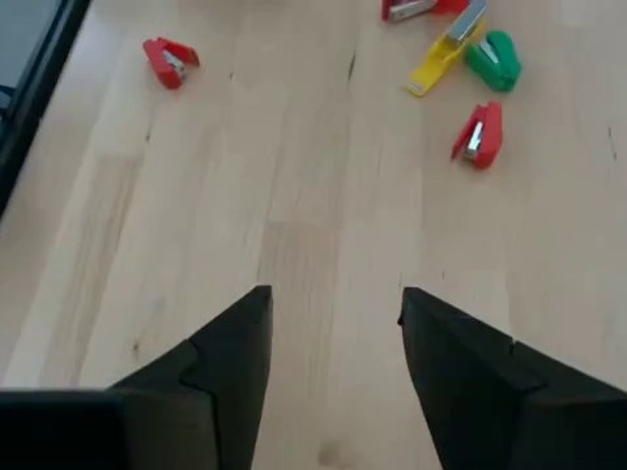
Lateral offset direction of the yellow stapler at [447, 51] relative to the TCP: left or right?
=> Right.
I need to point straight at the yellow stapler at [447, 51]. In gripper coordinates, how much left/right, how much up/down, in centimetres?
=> 9 centimetres to the right; 7 centimetres up.
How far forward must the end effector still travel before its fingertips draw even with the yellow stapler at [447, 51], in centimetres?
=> 22 centimetres.
